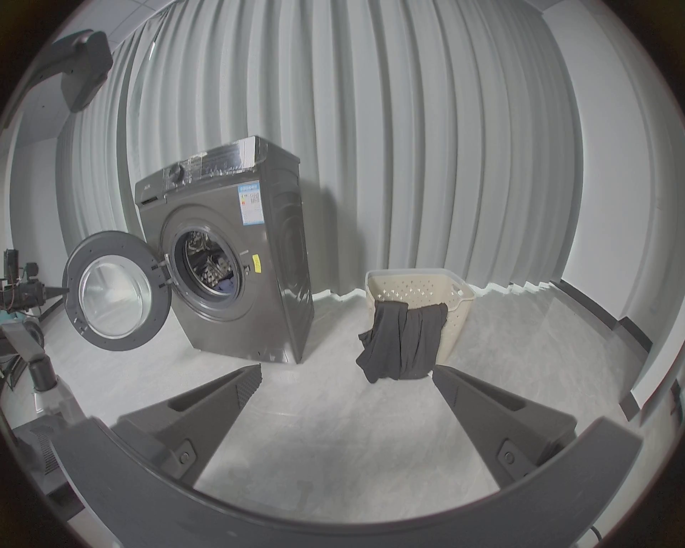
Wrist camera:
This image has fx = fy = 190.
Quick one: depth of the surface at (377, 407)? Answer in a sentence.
The distance from the camera to the surface at (377, 407) is 56.1 centimeters.
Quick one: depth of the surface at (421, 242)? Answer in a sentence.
The distance from the camera to the surface at (421, 242) is 110.8 centimeters.
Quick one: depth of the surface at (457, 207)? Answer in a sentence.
The distance from the camera to the surface at (457, 207) is 100.0 centimeters.
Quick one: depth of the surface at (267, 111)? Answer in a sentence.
The distance from the camera to the surface at (267, 111) is 76.7 centimeters.
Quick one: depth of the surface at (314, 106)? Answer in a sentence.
The distance from the camera to the surface at (314, 106) is 80.3 centimeters.
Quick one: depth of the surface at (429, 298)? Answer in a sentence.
The distance from the camera to the surface at (429, 298) is 80.5 centimeters.
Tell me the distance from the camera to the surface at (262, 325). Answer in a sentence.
The surface at (262, 325) has a depth from the camera of 64.2 centimeters.
